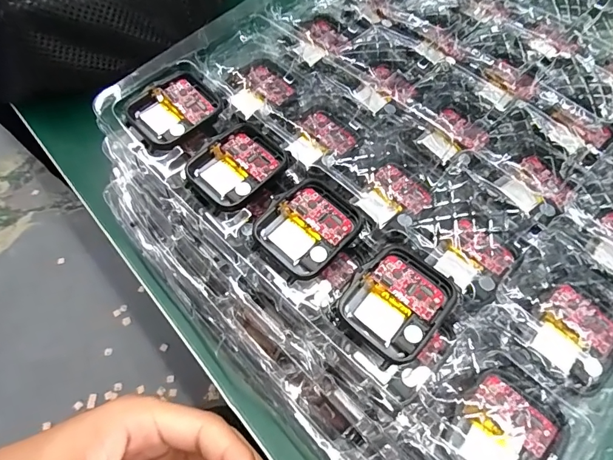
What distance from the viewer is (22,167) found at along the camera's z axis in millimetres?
1117

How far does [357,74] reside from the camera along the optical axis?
23.2cm

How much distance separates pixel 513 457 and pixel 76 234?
1.125m

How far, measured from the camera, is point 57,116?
1.081ft

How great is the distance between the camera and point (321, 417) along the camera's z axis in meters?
0.198

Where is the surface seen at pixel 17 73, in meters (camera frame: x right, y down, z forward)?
(-0.223, -0.121, 0.315)

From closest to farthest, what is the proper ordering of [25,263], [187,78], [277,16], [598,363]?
[598,363] → [187,78] → [277,16] → [25,263]

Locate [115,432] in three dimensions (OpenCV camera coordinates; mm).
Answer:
(-89, 95, 191)

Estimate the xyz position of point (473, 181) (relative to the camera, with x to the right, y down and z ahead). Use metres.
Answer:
(0.081, -0.023, 0.197)

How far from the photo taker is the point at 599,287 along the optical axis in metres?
0.183

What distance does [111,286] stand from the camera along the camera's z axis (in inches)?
39.22

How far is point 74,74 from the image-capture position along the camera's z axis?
0.314 metres

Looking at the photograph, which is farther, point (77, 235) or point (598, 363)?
point (77, 235)

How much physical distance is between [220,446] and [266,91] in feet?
0.609

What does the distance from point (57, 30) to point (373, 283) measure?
0.946 feet

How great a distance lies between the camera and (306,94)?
232mm

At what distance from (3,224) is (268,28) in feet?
3.648

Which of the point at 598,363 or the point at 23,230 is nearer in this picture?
the point at 598,363

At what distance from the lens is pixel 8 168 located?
113.0cm

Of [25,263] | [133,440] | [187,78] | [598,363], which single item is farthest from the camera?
[25,263]

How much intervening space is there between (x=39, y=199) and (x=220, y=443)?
3.730 feet

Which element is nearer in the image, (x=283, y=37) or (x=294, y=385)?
(x=294, y=385)

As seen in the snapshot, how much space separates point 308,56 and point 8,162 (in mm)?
1240
